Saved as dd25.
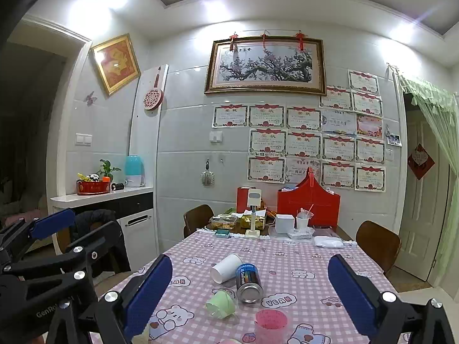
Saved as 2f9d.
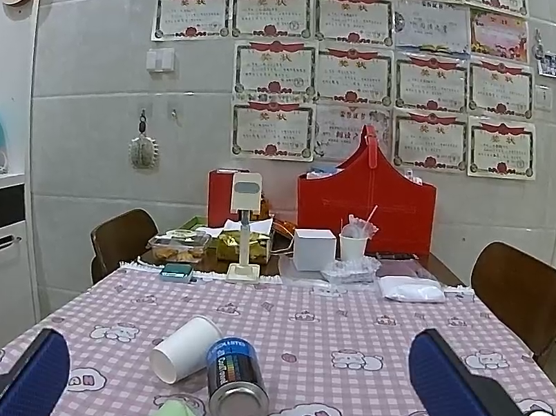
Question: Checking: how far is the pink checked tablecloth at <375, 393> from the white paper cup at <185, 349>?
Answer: 10.2in

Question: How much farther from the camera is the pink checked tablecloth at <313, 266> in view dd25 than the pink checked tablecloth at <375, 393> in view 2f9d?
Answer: 5.6in

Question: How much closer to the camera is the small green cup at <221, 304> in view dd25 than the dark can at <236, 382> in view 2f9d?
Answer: 2.2in

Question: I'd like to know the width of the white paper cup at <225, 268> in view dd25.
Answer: 2.5in

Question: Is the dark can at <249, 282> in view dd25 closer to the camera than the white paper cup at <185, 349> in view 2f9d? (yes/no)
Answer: yes

